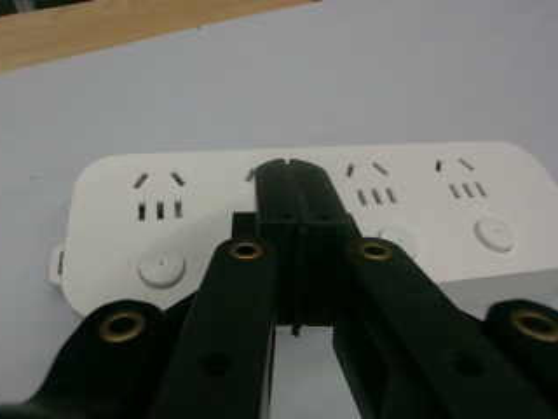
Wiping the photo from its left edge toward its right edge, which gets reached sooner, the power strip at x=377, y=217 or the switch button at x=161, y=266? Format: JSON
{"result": "the switch button"}
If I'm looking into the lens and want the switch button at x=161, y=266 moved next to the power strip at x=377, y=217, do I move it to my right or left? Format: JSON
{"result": "left"}
